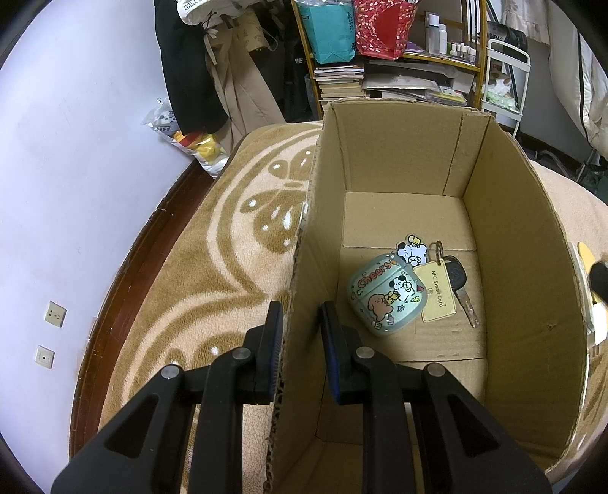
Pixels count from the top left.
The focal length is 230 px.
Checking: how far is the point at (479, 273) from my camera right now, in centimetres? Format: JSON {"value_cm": 16.2}
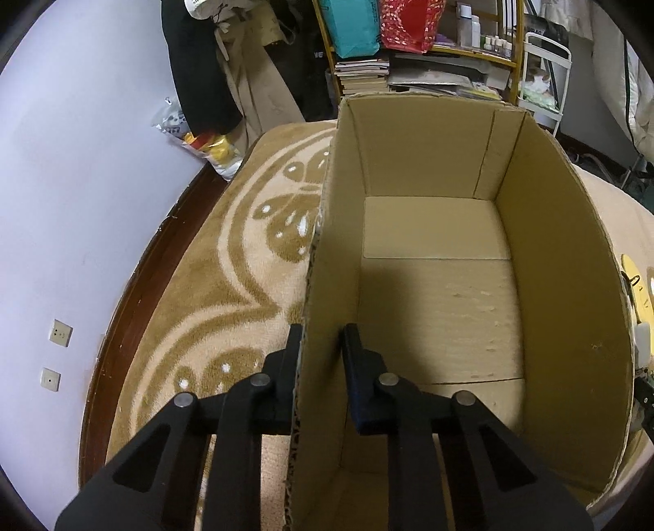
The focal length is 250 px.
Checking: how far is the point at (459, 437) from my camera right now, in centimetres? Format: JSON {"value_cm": 5.1}
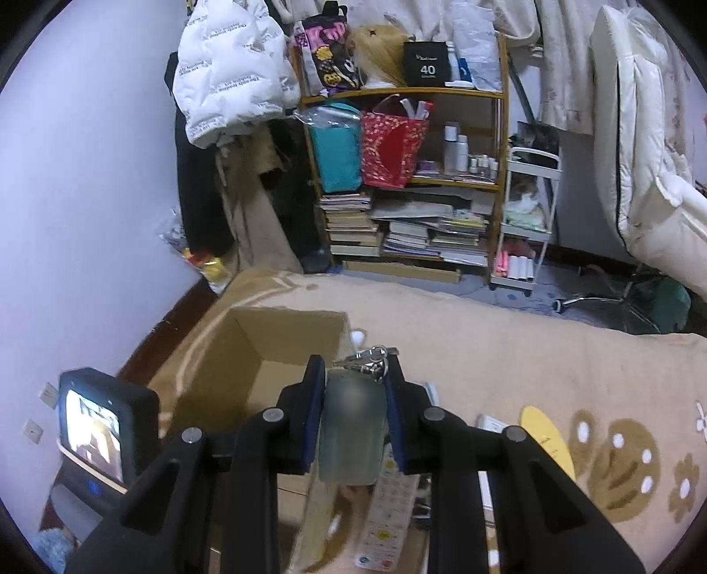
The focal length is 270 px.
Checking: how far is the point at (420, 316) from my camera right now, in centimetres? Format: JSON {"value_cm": 39.9}
